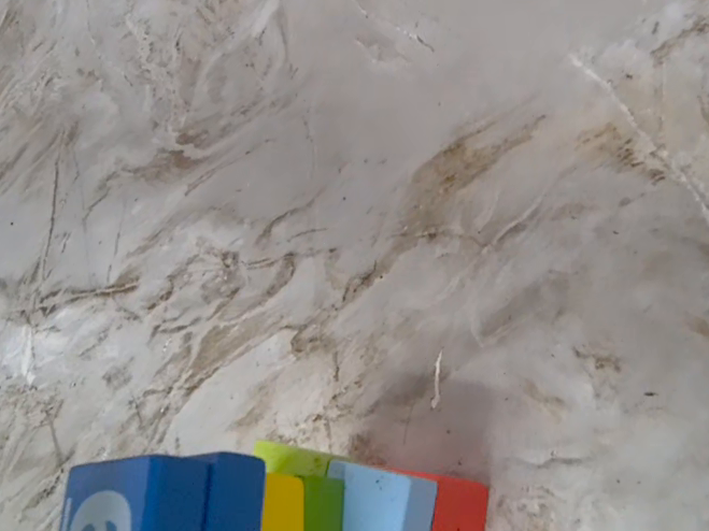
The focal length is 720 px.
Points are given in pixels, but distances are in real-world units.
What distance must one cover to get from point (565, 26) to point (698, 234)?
95 millimetres

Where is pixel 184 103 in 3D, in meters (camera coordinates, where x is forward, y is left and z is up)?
(0.392, 0.083, 0.077)

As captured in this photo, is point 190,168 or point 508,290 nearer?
point 508,290

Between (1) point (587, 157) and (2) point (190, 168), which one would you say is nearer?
(1) point (587, 157)

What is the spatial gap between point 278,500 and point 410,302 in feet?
0.327

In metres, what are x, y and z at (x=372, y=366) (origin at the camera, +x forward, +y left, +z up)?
(0.265, -0.008, -0.034)

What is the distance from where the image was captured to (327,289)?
29.1cm

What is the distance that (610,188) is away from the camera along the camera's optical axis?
22.6 cm

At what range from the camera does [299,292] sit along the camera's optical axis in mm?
300

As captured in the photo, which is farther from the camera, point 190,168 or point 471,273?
point 190,168

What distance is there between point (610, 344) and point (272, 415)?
13.6cm

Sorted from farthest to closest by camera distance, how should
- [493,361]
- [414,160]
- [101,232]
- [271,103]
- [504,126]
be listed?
[101,232], [271,103], [414,160], [504,126], [493,361]

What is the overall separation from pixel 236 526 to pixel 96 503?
0.095ft

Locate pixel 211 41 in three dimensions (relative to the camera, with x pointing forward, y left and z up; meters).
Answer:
(0.395, 0.070, 0.108)

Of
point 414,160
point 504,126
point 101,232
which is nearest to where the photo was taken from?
point 504,126

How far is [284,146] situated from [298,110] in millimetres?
17

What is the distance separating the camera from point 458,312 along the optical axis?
0.249 meters

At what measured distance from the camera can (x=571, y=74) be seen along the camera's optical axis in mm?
249

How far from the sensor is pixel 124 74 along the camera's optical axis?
439mm

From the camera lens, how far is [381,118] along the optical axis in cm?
30.1

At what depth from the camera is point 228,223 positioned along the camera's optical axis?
34.2cm

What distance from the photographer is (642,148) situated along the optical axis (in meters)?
0.222

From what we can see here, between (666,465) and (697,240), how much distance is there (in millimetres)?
63
